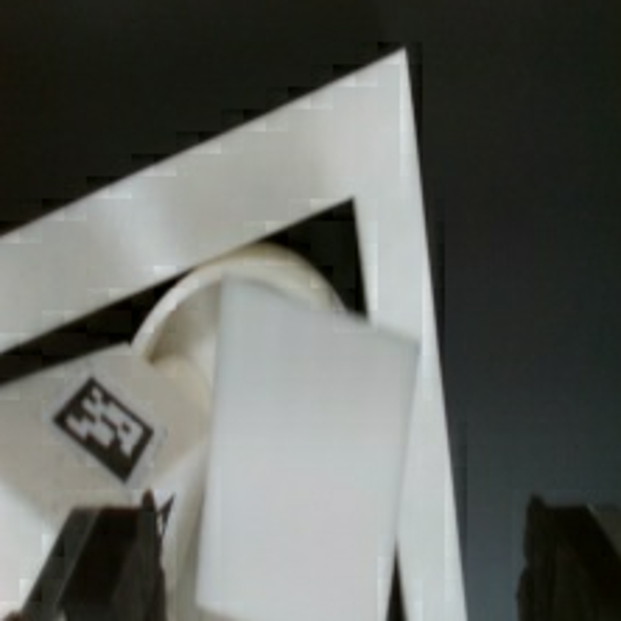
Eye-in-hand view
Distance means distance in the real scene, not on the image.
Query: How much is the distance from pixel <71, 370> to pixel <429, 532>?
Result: Pixel <429, 532> lies at a distance from pixel <71, 370> of about 12 centimetres.
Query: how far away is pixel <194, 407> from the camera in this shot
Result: Looking through the camera, pixel <194, 407> is about 15 centimetres away.
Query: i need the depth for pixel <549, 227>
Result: The distance between the camera and pixel <549, 227> comes out to 17 centimetres.
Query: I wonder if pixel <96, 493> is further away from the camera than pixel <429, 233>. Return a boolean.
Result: false
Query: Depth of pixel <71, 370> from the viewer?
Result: The z-distance from the camera to pixel <71, 370> is 12 centimetres.
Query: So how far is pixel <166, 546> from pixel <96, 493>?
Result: distance from pixel <166, 546> to pixel <96, 493> is roughly 4 centimetres
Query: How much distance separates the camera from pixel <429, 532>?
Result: Looking through the camera, pixel <429, 532> is about 15 centimetres away.
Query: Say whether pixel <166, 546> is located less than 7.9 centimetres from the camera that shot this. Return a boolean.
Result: false
